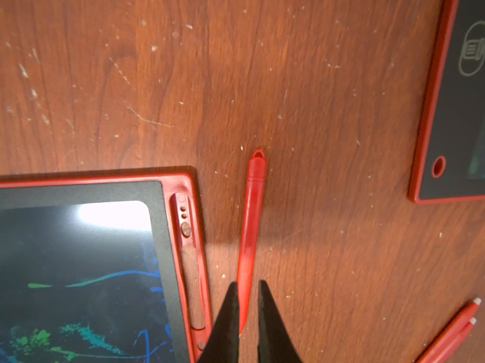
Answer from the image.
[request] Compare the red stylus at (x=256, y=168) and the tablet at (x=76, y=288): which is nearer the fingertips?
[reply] That would be the red stylus.
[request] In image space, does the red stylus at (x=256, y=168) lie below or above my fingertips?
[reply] In the picture, the red stylus at (x=256, y=168) is above the fingertips.
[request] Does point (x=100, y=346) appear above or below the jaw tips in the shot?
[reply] Point (x=100, y=346) appears below the jaw tips in the shot.
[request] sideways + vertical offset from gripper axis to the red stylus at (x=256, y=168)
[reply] Shift 0.1 cm to the right and 4.7 cm up.
